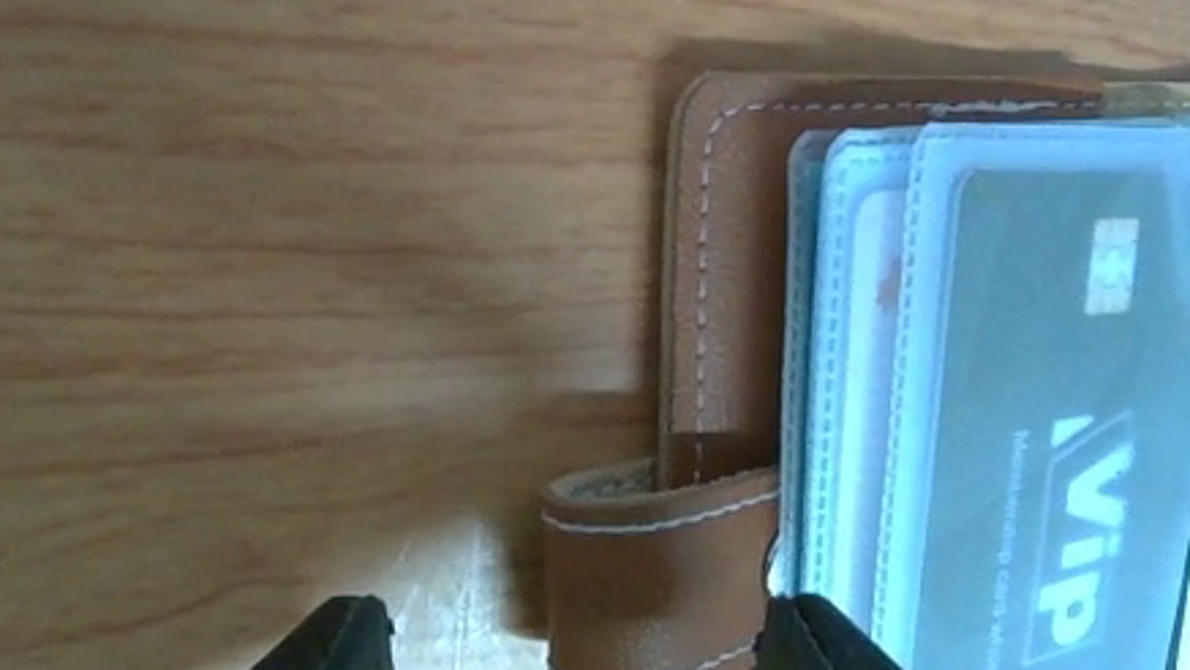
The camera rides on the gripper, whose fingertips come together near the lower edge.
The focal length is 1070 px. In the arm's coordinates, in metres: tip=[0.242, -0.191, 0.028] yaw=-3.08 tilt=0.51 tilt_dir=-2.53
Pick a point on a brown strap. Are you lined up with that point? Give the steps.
Brown strap: at (649, 567)
Where the gripper would land: (497, 579)
Offset right in the image ≈ 0.011 m
Offset up in the image ≈ 0.004 m
Image right, in the arm's axes = (cos(yaw), sin(yaw)) = (cos(-3.08), sin(-3.08)) = (-0.998, -0.062)
Image up, in the arm's axes = (-sin(yaw), cos(yaw)) = (0.062, -0.998)
Move = offset right × image right + offset up × image up = 0.011 × (-0.998, -0.062) + 0.004 × (0.062, -0.998) = (-0.011, -0.005) m
New position = tip + move = (0.242, -0.191) + (-0.011, -0.005) = (0.231, -0.196) m
Length of the move = √((-0.011)² + (-0.005)²) = 0.012 m
Lined up (within 0.02 m)? 0.012 < 0.02, so yes
